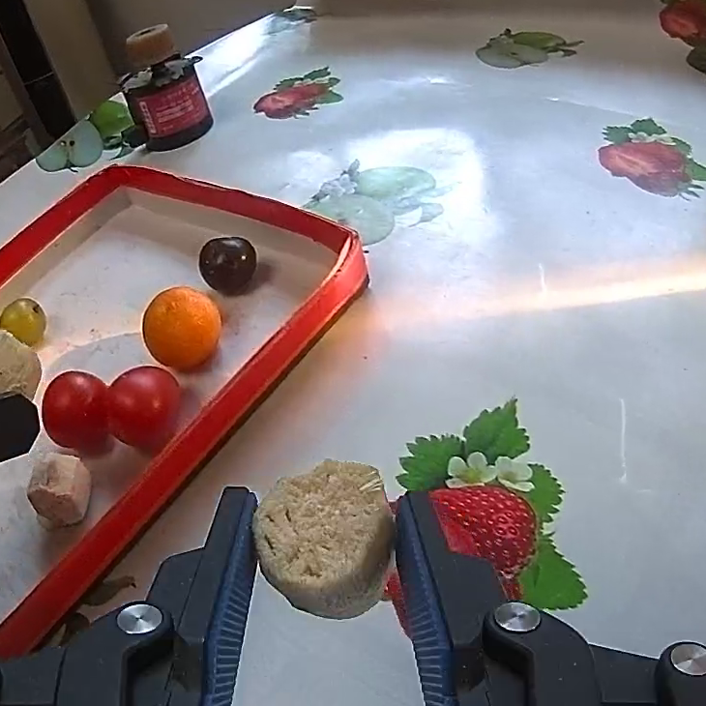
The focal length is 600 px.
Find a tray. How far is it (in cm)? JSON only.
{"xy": [126, 234], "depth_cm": 34.7}
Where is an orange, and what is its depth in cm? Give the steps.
Pixel: (180, 326)
Opposite edges: (181, 286), (181, 369)
Span in the image = 369 - 286 = 83 px
Real span ~ 3.5 cm
Distance from the camera = focal length * real span / span in the image = 600 * 3.5 / 83 = 25.3 cm
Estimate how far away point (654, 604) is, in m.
0.154
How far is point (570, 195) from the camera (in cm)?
28.9
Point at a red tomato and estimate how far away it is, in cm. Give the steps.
Pixel: (142, 400)
Opposite edges: (137, 446), (147, 366)
Span in the image = sqrt((147 - 137)**2 + (446 - 366)**2) = 81 px
Real span ~ 3.2 cm
Distance from the camera = focal length * real span / span in the image = 600 * 3.2 / 81 = 23.7 cm
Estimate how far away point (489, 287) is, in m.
0.257
